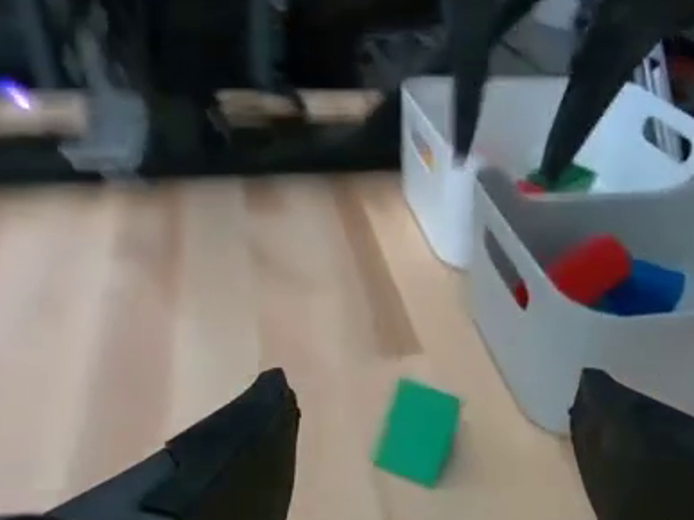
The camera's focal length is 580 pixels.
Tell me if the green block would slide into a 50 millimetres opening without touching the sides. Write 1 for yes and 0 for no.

1

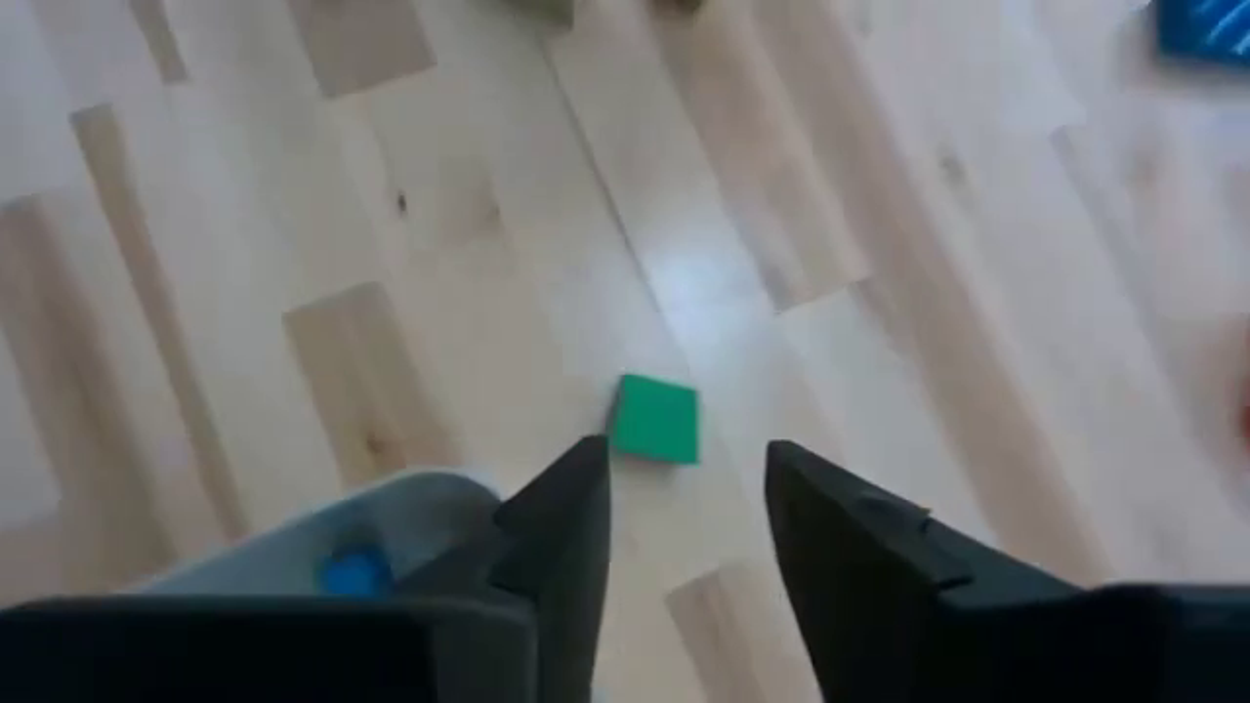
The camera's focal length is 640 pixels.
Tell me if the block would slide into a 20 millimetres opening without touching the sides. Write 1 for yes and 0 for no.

0

